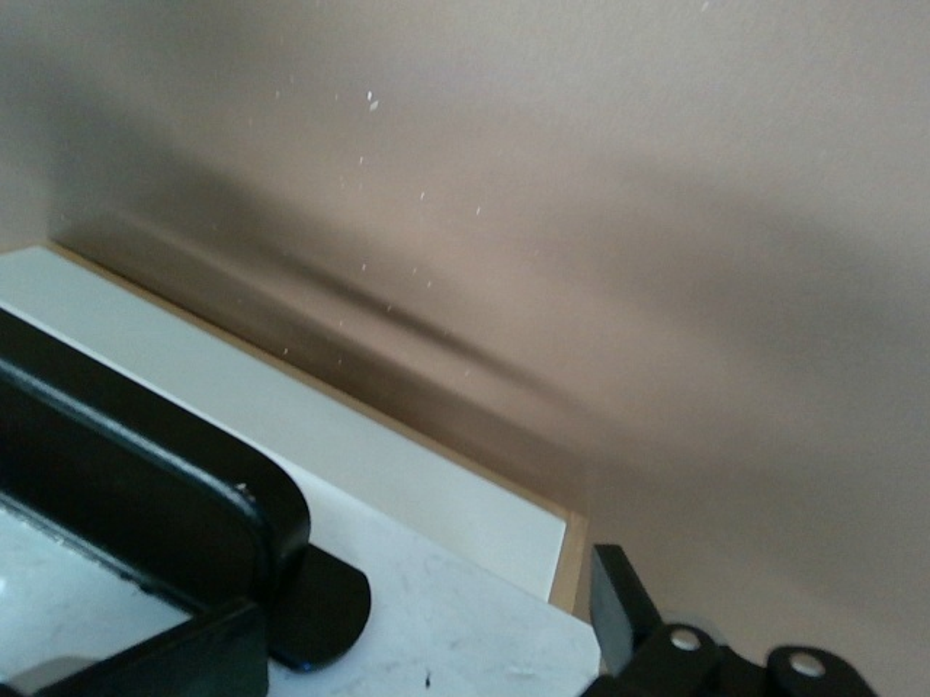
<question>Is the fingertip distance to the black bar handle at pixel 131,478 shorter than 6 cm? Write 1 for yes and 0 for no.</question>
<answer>0</answer>
